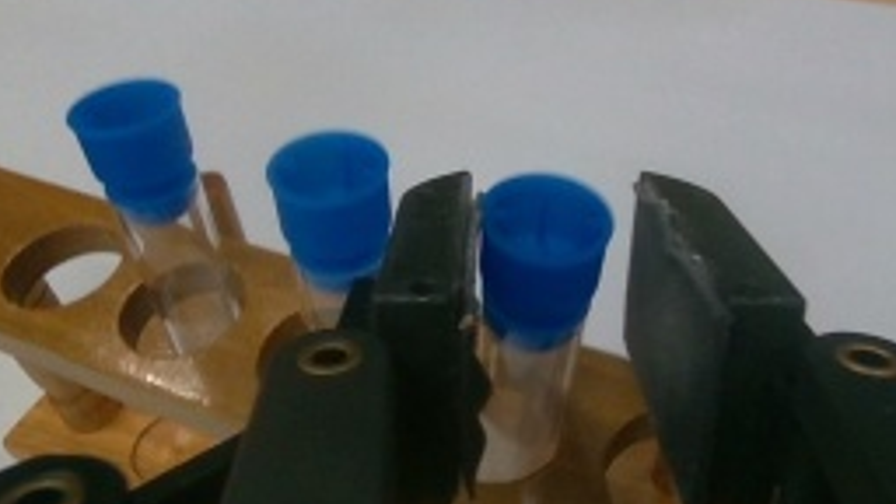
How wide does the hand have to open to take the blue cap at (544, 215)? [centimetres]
1.3 centimetres

